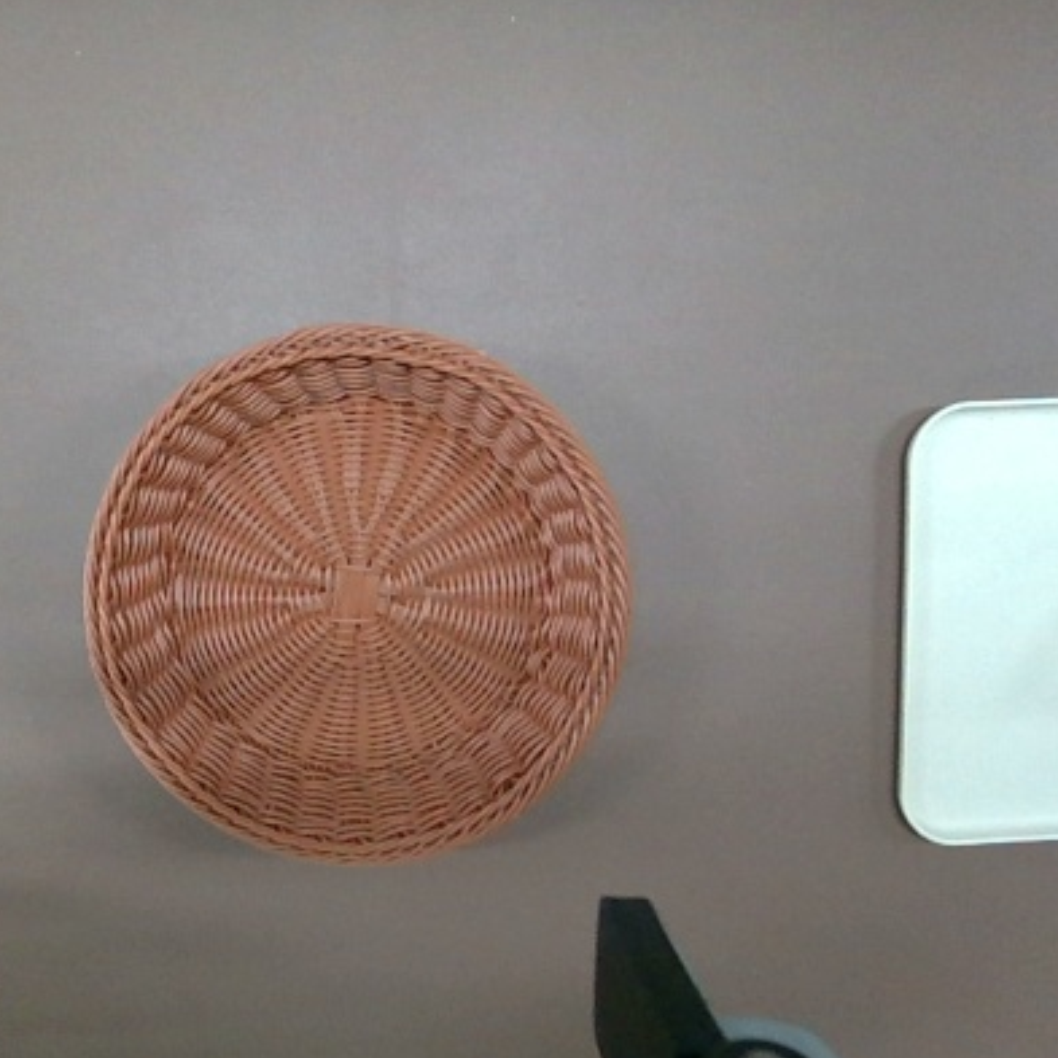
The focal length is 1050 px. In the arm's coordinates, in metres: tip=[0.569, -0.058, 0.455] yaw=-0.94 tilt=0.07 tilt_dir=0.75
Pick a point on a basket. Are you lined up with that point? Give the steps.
Basket: pixel (359, 593)
Going straight down, the gripper lands at: (357, 593)
Offset right in the picture ≈ 0.001 m
Offset up in the picture ≈ 0.000 m
Picture right, in the arm's axes = (cos(yaw), sin(yaw)) = (cos(-0.94), sin(-0.94)) = (0.590, -0.808)
Picture up, in the arm's axes = (-sin(yaw), cos(yaw)) = (0.808, 0.590)
Move = offset right × picture right + offset up × picture up = 0.001 × (0.590, -0.808) + 0.000 × (0.808, 0.590) = (0.001, -0.001) m
Goal = tip + move = (0.569, -0.058) + (0.001, -0.001) = (0.570, -0.059) m
Distance to move = √(0.001² + (-0.001)²) = 0.001 m
Lined up (within 0.02 m)? 0.001 < 0.02, so yes
